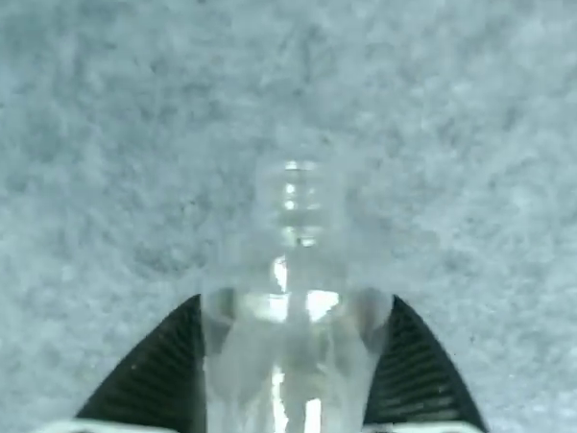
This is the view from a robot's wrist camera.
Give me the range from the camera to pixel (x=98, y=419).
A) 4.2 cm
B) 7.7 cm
B
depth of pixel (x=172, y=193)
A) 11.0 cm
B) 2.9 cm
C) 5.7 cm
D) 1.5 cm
A
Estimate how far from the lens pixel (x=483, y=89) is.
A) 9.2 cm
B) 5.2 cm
A
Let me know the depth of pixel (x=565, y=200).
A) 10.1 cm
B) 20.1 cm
A
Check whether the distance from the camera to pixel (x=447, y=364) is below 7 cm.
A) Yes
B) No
B
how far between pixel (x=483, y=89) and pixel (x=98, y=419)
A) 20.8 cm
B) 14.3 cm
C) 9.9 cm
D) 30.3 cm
C
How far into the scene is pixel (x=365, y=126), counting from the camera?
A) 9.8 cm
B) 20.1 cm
A
